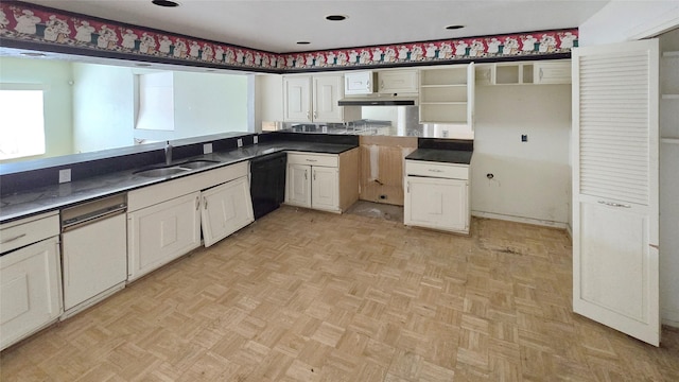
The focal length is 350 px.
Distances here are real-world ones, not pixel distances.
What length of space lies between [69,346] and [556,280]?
362 cm

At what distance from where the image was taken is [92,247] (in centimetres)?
246

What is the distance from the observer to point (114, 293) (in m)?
2.71

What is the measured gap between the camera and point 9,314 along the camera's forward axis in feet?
6.53

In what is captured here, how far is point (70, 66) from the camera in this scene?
727cm

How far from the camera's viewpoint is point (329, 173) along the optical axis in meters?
4.66

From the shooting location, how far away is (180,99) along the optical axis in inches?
245

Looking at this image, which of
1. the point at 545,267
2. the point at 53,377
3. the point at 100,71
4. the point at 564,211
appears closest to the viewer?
the point at 53,377

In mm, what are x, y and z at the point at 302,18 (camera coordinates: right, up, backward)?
(-329, 1550, -3121)

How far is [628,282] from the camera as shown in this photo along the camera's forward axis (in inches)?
85.3

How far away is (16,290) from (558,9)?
4310 millimetres

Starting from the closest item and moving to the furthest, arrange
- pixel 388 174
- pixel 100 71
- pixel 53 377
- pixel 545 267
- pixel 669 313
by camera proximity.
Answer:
pixel 53 377
pixel 669 313
pixel 545 267
pixel 388 174
pixel 100 71

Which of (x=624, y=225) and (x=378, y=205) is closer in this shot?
(x=624, y=225)

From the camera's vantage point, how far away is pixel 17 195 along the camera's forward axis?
7.95 ft

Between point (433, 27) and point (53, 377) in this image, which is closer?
point (53, 377)

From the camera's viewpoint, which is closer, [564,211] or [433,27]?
[433,27]

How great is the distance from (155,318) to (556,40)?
4514 millimetres

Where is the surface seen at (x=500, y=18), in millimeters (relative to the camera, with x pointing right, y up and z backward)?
(1463, 1569, -3160)

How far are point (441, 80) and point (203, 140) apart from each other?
10.4 feet

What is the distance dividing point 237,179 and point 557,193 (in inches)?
149

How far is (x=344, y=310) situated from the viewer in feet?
8.36

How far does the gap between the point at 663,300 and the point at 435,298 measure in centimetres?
147

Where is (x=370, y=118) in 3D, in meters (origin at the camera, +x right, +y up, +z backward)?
(0.46, 1.07, -5.09)
